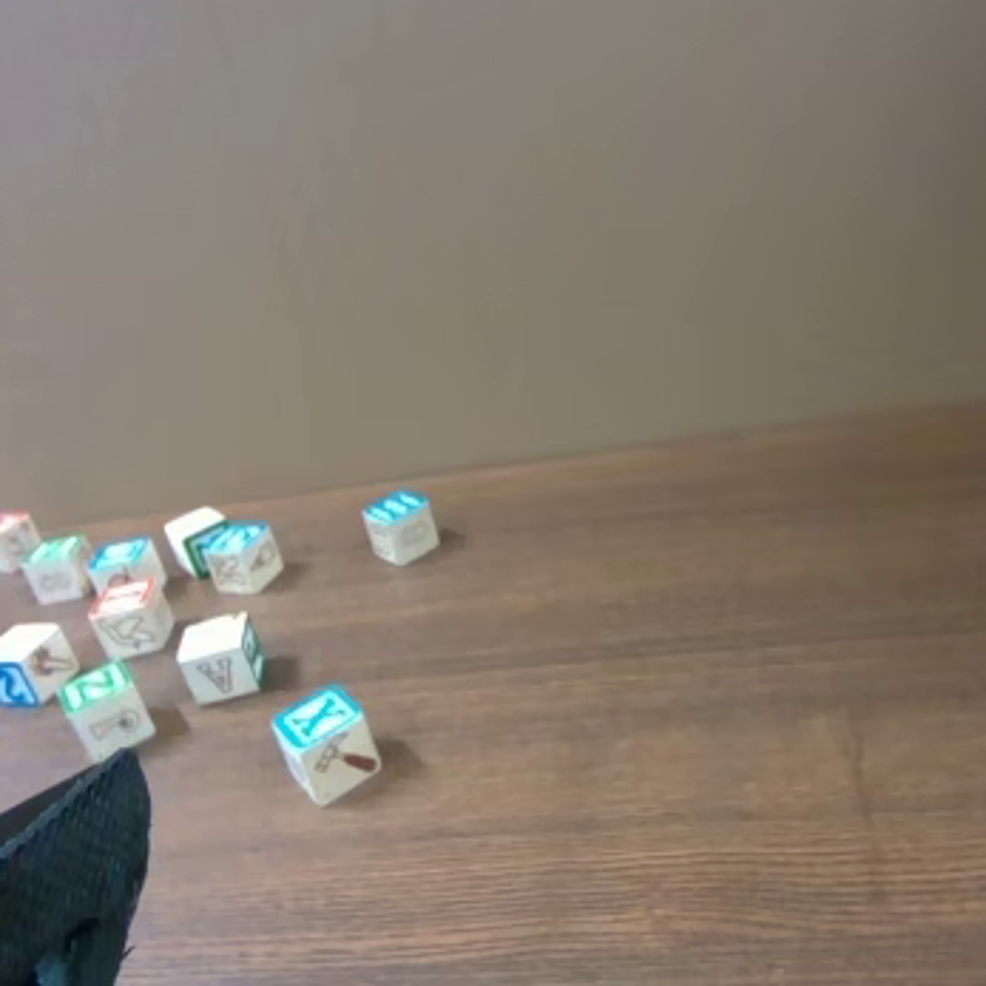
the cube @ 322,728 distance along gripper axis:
21.5 cm
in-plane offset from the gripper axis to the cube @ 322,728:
10.8 cm left / 17.1 cm down
